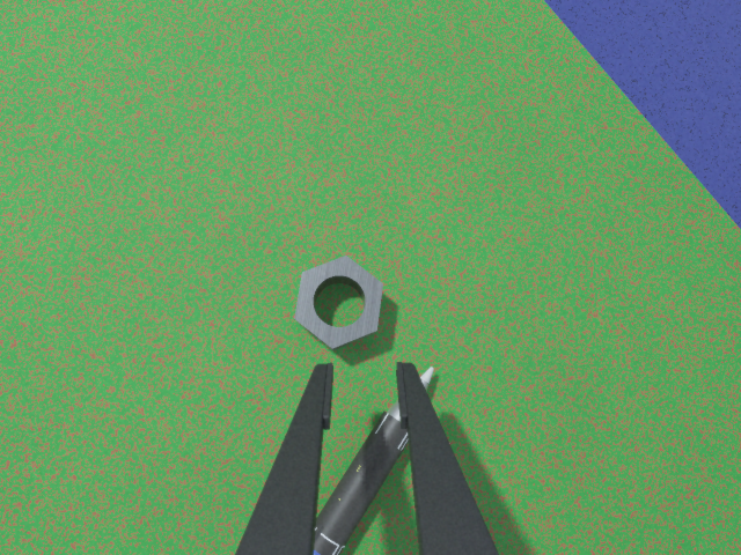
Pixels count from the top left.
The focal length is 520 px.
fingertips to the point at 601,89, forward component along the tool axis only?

12 cm

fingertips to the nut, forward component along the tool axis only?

5 cm

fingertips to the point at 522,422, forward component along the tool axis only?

2 cm

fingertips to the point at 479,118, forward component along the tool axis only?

11 cm

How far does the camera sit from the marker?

19 cm

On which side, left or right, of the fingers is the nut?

left

